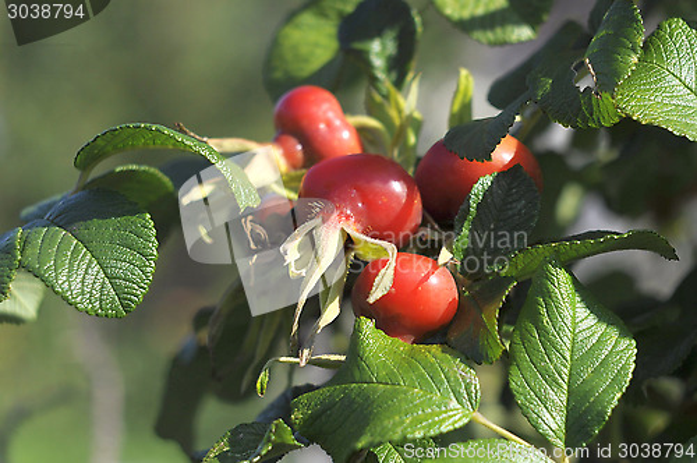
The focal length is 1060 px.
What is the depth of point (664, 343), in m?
0.24
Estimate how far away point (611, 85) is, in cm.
19.7
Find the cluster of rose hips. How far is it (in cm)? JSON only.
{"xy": [384, 205], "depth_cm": 21.4}
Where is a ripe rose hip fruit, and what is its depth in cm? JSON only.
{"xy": [464, 173], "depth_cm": 22.0}
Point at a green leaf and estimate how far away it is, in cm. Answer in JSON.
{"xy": [568, 359], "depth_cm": 19.5}
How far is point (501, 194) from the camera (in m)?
0.21
